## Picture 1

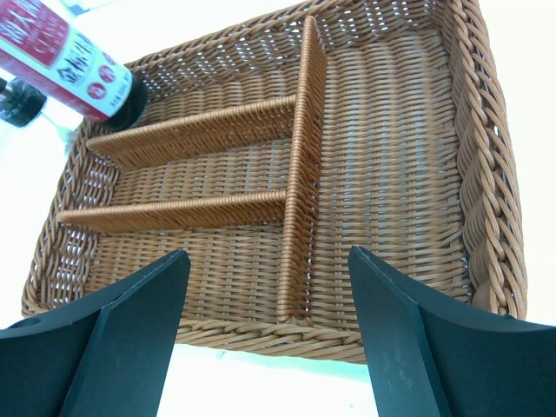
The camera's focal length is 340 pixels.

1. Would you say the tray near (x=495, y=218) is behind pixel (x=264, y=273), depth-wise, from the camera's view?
no
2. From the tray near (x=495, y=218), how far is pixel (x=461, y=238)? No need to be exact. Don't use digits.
five centimetres
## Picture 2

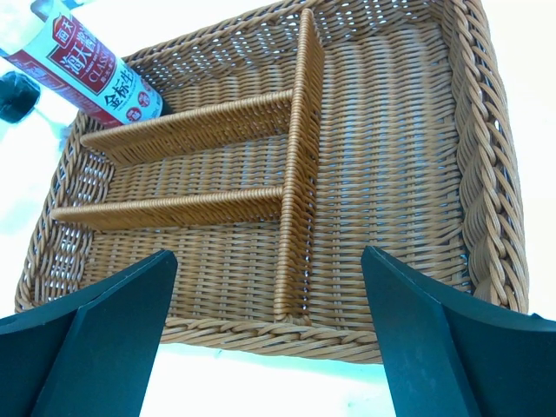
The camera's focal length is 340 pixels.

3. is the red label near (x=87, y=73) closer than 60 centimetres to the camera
yes
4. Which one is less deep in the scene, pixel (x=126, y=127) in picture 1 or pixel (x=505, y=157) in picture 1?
pixel (x=505, y=157) in picture 1
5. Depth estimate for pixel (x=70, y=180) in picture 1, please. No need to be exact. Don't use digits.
thirty-six centimetres
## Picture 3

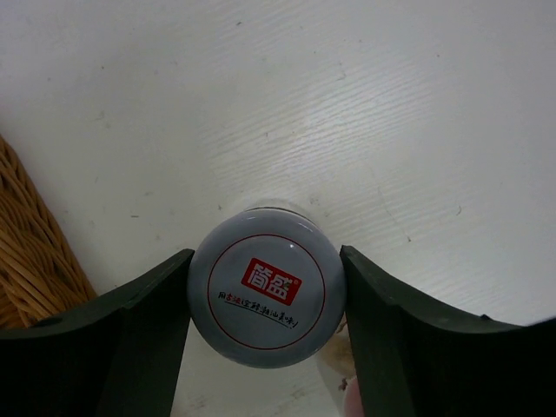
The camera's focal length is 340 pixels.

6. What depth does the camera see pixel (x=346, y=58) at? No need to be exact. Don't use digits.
twenty-two centimetres
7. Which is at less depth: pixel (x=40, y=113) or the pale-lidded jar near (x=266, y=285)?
the pale-lidded jar near (x=266, y=285)
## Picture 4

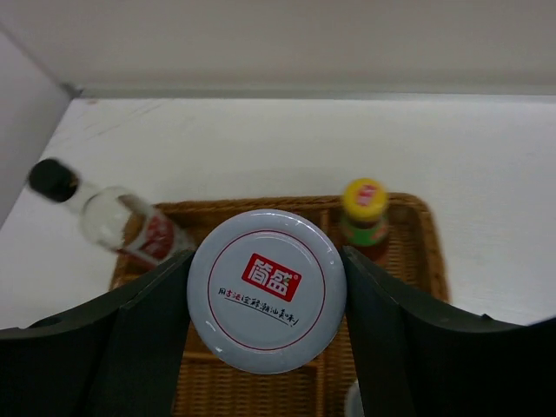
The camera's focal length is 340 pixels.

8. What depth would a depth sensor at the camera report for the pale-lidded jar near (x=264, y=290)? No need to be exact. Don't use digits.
twelve centimetres
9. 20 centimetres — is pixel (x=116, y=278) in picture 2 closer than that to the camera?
yes
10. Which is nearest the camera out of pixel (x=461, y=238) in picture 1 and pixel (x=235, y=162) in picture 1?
pixel (x=461, y=238) in picture 1
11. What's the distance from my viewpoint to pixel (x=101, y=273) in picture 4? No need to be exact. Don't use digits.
fifty-two centimetres
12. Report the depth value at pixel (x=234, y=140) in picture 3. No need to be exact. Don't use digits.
twenty-two centimetres
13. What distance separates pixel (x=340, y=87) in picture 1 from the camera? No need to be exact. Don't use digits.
thirty-one centimetres
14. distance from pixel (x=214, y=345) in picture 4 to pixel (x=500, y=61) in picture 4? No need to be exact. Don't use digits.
fifty-four centimetres
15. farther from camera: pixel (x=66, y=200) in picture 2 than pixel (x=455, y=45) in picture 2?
yes
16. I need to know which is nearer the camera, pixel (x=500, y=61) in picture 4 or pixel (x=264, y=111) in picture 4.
pixel (x=500, y=61) in picture 4
